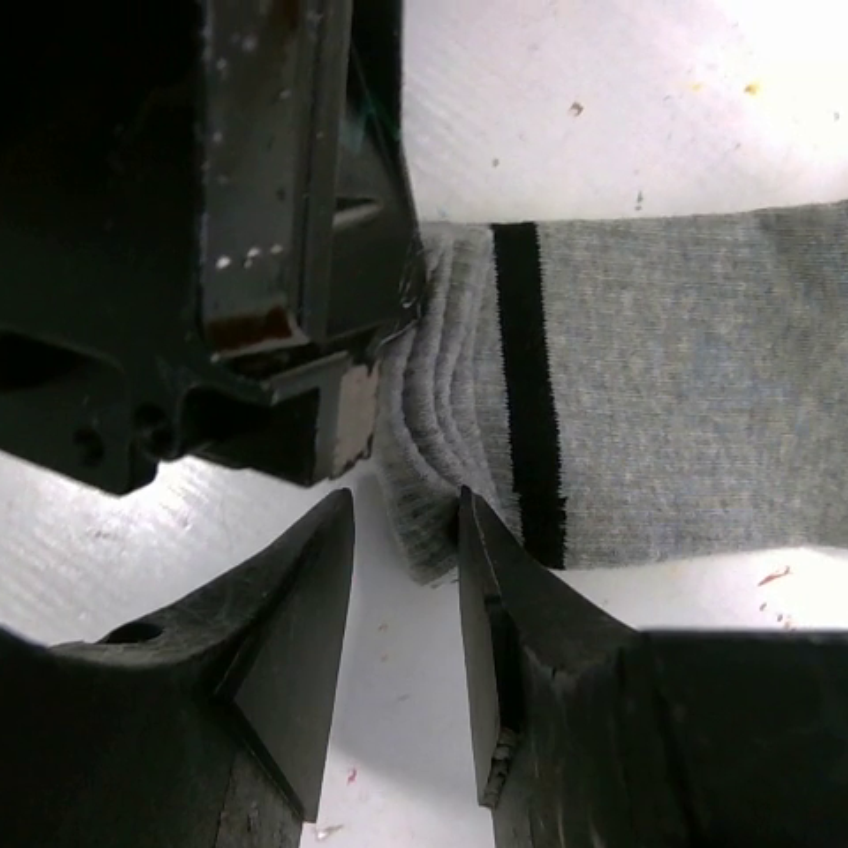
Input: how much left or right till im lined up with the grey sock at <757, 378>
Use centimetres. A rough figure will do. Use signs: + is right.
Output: 8
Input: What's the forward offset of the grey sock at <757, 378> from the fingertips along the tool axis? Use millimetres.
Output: 33
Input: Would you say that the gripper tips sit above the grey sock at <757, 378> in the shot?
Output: no
